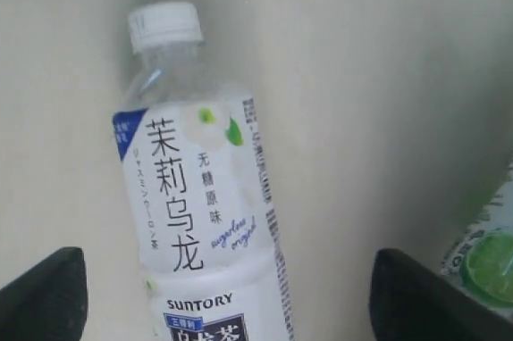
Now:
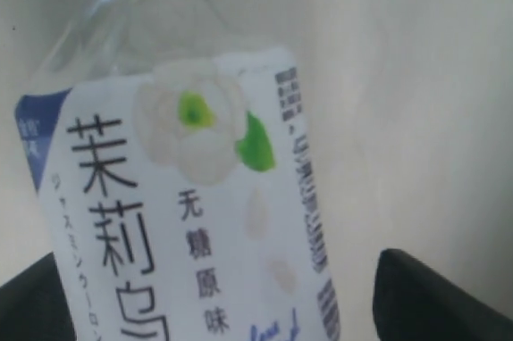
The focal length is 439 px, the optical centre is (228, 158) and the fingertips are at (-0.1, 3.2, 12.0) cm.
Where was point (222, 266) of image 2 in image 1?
[218, 190]
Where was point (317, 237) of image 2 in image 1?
[265, 184]
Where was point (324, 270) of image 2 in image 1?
[270, 203]
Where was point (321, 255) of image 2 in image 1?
[268, 194]
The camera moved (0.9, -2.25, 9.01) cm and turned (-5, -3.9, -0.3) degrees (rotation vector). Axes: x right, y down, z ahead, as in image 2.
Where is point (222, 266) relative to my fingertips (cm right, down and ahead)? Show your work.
Same point in image 1: (218, 190)
Lens distortion: small
With the camera's turn undone = (218, 190) rotated by (5, 3.9, 0.3) degrees = (248, 152)
Shift in y = 152 - 266 = -114 px
Pixels from centre = 152 - 158 = -6 px
Depth = (focal length * move down - pixels from centre * move ahead) / shift = (439 * (-2.25) - (-6) * 9.01) / (-114) = (-987.75 - (-54.06)) / (-114) = -933.69 / (-114) = 8.2 cm
Right of the camera = (x - centre x) * depth / focal length = (222 - 228) * 8.2 / 439 = -0.1 cm
Down from the camera = (y - centre y) * depth / focal length = (266 - 158) * 8.2 / 439 = 2.0 cm
From the fingertips = (right, down, depth) - fingertips = (-0.1, 2.0, 8.2) - (-0.1, 3.2, 12.0) = (0.0, -1.2, -3.8) cm
Between the fingers? no
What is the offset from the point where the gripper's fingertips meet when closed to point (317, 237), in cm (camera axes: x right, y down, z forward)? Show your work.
Same point in image 1: (265, 184)
Lens distortion: small
With the camera's turn undone = (265, 184) rotated by (5, 3.9, 0.3) degrees = (295, 146)
Shift in y = 146 - 237 = -91 px
Pixels from centre = 146 - 158 = -12 px
Depth = (focal length * move down - pixels from centre * move ahead) / shift = (439 * (-2.25) - (-12) * 9.01) / (-91) = (-987.75 - (-108.12)) / (-91) = -879.63 / (-91) = 9.7 cm
Right of the camera = (x - centre x) * depth / focal length = (317 - 228) * 9.7 / 439 = 2.0 cm
Down from the camera = (y - centre y) * depth / focal length = (237 - 158) * 9.7 / 439 = 1.7 cm
From the fingertips = (right, down, depth) - fingertips = (2.0, 1.7, 9.7) - (-0.1, 3.2, 12.0) = (2.1, -1.5, -2.3) cm
Between the fingers? no
